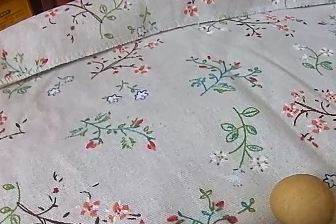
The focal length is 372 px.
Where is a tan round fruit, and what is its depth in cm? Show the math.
Location: (302, 204)
Opposite edges: (271, 192), (335, 213)
Size in pixels = sqrt((335 - 271)^2 + (213 - 192)^2) = 67 px
True size: about 3.0 cm
Distance = focal length * true size / size in pixels = 372 * 3.0 / 67 = 16.7 cm
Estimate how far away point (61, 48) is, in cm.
25.4
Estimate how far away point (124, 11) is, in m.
0.266
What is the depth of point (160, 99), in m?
0.228
